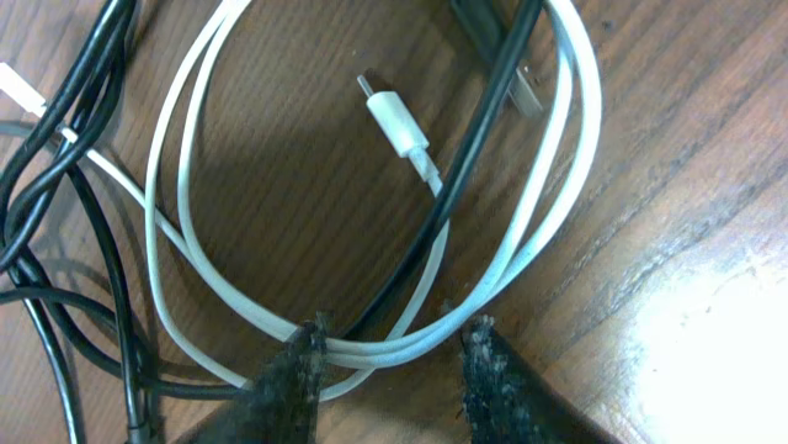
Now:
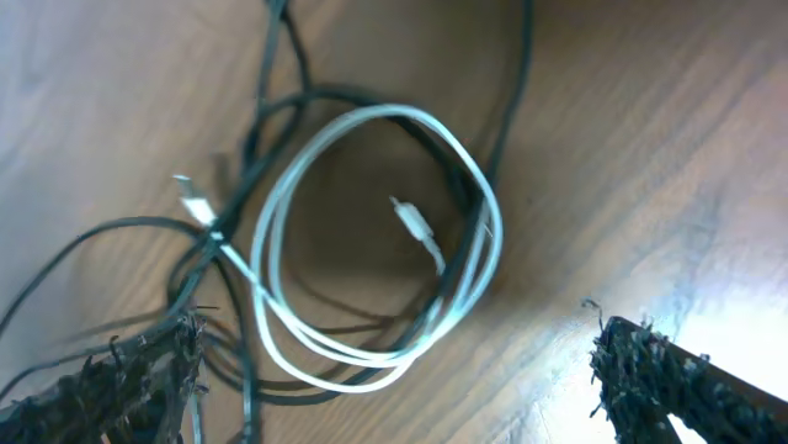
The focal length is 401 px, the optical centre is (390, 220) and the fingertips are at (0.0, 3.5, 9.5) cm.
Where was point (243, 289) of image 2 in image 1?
[125, 217]
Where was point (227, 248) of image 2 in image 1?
[95, 153]
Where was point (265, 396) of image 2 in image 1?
[161, 385]
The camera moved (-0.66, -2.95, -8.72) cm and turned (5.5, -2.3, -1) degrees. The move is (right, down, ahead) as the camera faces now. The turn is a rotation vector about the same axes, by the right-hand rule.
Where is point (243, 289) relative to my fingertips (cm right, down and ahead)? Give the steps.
Match in image 1: (125, 217)
Lens distortion: small
With the camera's turn undone = (125, 217) rotated by (-5.5, 2.3, 1) degrees = (146, 251)
Shift in x = 146 − 243 = -97 px
Pixels from centre = 146 − 390 = -244 px
Depth = (focal length × move right − pixels from centre × move ahead) / shift = (401 × (-0.66) − (-244) × (-8.72)) / (-97) = (-264.66 − 2127.68) / (-97) = -2392.34 / (-97) = 24.7 cm
Right of the camera = (x − centre x) × depth / focal length = (243 − 390) × 24.7 / 401 = -9.1 cm
Down from the camera = (y − centre y) × depth / focal length = (289 − 220) × 24.7 / 401 = 4.3 cm
Offset = (right, down, depth) − fingertips = (-9.1, 4.3, 24.7) − (0.0, 3.5, 9.5) = (-9.1, 0.8, 15.2) cm
Would the fingertips close on that exact spot? no
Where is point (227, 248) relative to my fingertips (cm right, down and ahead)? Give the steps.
Match in image 1: (95, 153)
Lens distortion: small
With the camera's turn undone = (95, 153) rotated by (-5.5, 2.3, 1) degrees = (123, 189)
Shift in x = 123 − 227 = -104 px
Pixels from centre = 123 − 390 = -267 px
Depth = (focal length × move right − pixels from centre × move ahead) / shift = (401 × (-0.66) − (-267) × (-8.72)) / (-104) = (-264.66 − 2328.24) / (-104) = -2592.9 / (-104) = 24.9 cm
Right of the camera = (x − centre x) × depth / focal length = (227 − 390) × 24.9 / 401 = -10.1 cm
Down from the camera = (y − centre y) × depth / focal length = (248 − 220) × 24.9 / 401 = 1.7 cm
Offset = (right, down, depth) − fingertips = (-10.1, 1.7, 24.9) − (0.0, 3.5, 9.5) = (-10.1, -1.8, 15.4) cm
Would the fingertips close on that exact spot? no
